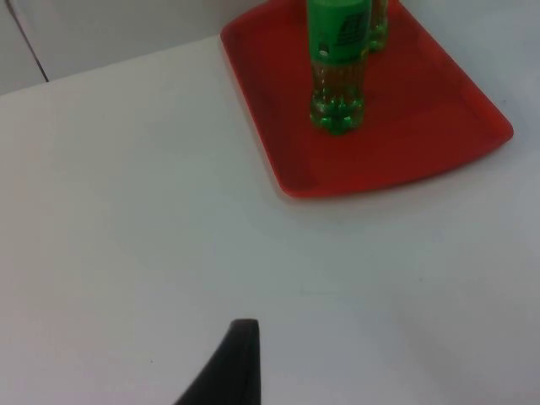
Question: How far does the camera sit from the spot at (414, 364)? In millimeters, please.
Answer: ~412 millimeters.

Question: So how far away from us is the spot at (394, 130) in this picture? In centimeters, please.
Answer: ~58.1 centimeters.

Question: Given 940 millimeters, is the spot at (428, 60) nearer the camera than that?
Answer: Yes.

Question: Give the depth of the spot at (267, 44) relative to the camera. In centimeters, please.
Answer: ~71.6 centimeters.

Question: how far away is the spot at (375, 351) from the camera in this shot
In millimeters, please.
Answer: ~422 millimeters.

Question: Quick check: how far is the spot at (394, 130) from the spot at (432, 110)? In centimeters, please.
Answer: ~5.5 centimeters.

